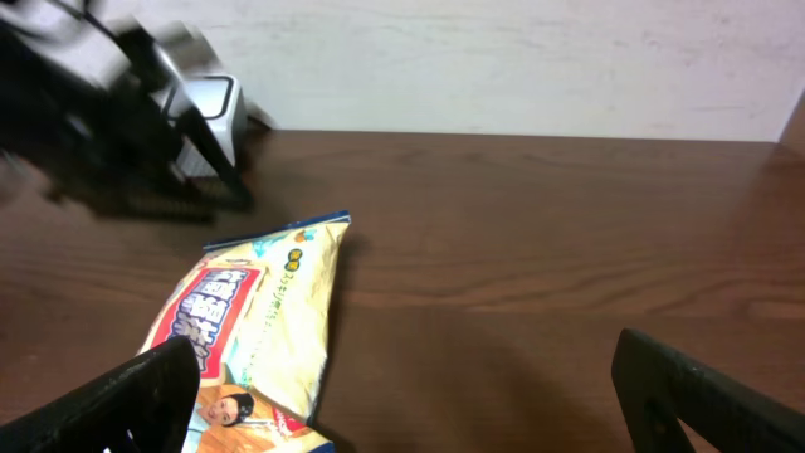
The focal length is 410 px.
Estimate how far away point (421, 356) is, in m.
0.27
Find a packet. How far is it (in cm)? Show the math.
Location: (247, 306)
Endpoints: (153, 322), (326, 336)
Size in pixels = sqrt((326 - 153)^2 + (336 - 322)^2) = 174 px
Physical size ≈ 10.0 cm
Distance = focal length * physical size / size in pixels = 410 * 10.0 / 174 = 23.6 cm
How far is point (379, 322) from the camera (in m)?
0.30
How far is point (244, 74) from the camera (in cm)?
54.6
